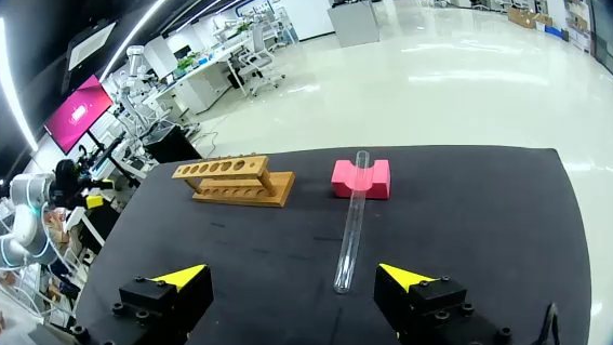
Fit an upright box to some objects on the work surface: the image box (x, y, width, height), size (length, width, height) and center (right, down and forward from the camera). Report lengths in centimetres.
- pink block: [332, 160, 58, 39], [7.9, 4.1, 3.7], [8.1, 1.2, 32.5] cm

